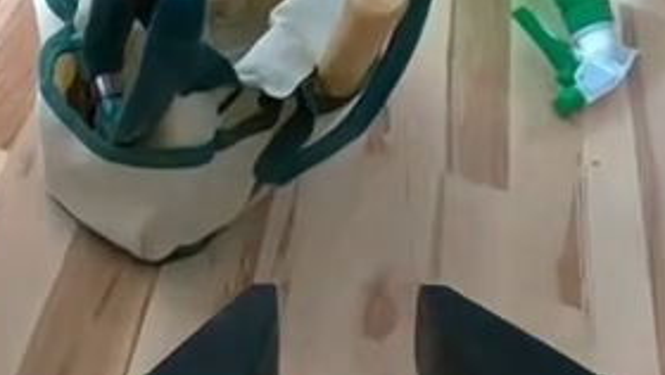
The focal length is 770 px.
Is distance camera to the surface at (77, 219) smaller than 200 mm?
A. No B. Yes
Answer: A
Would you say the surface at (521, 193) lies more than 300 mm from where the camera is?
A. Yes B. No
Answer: A
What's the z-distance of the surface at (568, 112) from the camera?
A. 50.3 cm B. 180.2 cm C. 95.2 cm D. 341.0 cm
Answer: A
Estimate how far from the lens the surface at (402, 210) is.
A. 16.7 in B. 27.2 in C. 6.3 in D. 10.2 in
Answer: A
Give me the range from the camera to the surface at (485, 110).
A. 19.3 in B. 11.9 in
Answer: A
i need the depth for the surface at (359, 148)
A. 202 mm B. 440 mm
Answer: B
